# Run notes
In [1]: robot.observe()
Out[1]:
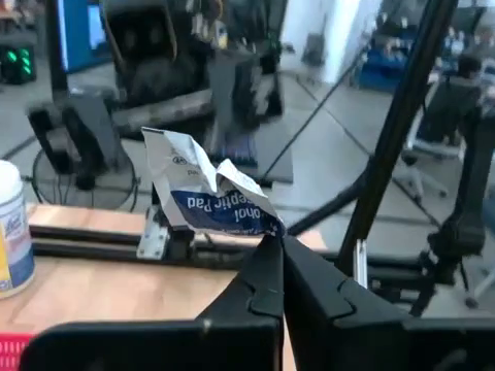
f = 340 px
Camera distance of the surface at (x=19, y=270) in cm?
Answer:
roughly 54.1 cm
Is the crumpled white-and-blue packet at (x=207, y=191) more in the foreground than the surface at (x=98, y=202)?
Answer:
yes
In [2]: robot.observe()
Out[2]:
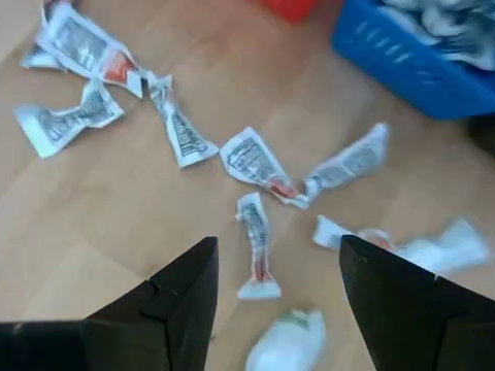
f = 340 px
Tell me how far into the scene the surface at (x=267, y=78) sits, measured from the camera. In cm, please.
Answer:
roughly 21.0 cm
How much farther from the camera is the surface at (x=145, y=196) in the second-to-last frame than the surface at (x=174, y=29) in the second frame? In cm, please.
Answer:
210.9 cm
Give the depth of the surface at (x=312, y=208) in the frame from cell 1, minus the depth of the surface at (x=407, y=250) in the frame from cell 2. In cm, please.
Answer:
245.9 cm
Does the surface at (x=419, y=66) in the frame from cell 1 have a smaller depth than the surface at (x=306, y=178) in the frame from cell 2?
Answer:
no
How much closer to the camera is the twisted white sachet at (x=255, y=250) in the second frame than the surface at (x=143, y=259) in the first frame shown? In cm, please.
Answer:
47.4 cm
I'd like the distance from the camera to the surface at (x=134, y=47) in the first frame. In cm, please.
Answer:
roughly 24.3 cm
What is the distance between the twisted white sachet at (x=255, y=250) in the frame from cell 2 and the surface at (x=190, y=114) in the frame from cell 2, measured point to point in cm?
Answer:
roughly 9.0 cm
